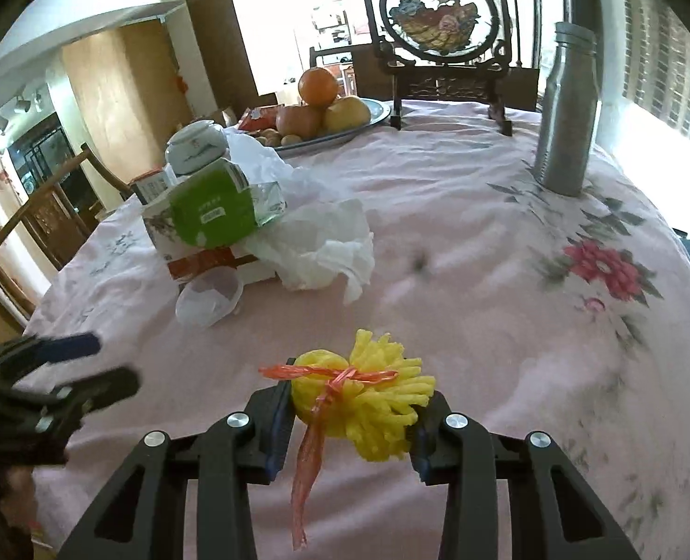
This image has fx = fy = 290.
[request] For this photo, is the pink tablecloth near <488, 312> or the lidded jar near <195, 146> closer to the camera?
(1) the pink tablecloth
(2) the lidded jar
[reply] 1
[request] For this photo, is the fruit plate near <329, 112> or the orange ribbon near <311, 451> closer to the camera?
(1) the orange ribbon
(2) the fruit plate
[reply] 1
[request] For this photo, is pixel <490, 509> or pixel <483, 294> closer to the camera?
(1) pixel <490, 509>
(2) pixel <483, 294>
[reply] 1
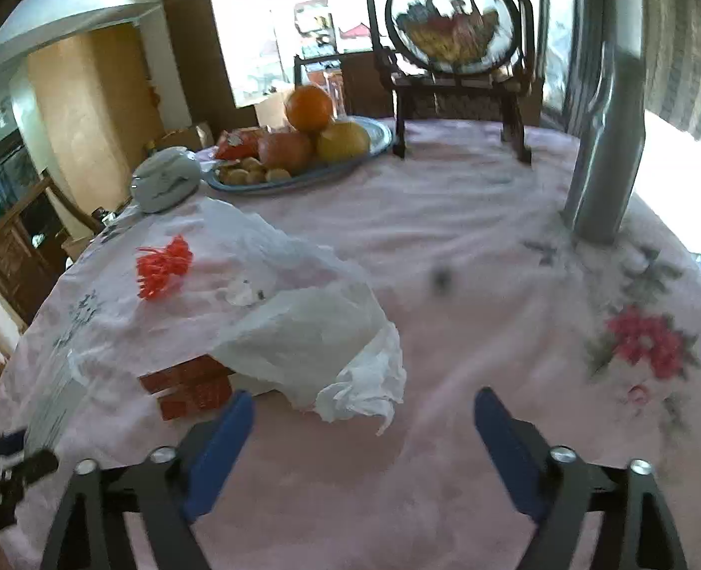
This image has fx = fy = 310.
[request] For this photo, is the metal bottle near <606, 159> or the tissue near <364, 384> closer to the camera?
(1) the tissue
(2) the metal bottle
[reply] 1
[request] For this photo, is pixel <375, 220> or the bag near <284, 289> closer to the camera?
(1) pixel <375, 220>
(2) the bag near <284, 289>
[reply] 2
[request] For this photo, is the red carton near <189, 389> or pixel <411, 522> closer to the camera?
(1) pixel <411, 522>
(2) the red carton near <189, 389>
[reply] 1
